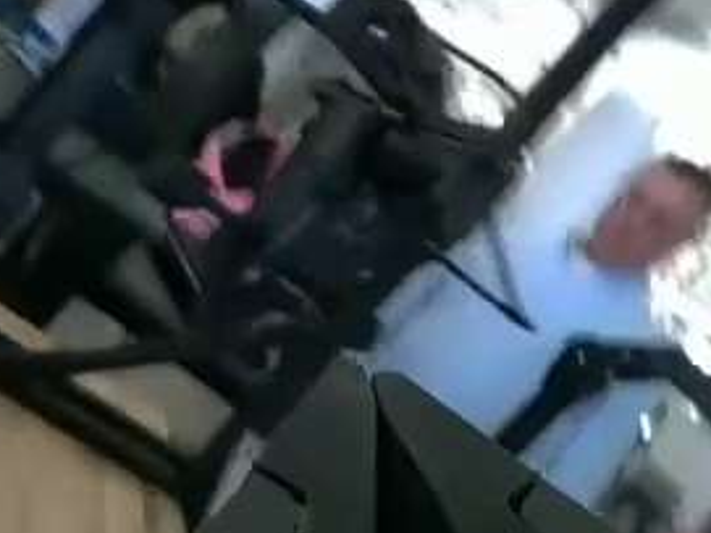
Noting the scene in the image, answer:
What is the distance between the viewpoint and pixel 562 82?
67.2cm

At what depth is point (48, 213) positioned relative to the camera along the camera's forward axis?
3.259ft

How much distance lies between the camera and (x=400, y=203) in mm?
548

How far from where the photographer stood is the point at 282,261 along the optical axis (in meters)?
0.55

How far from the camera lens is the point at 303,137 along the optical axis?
532mm

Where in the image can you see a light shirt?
[623,290]

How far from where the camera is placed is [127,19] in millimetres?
689

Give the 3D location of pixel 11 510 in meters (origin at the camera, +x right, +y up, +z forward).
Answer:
(-0.222, -0.157, 0.535)

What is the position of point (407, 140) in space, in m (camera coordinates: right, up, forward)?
(0.032, 0.080, 0.542)

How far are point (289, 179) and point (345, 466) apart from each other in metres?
0.47

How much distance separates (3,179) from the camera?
27.83 inches

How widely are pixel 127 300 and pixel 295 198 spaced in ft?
2.00

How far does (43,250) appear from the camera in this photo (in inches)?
39.68
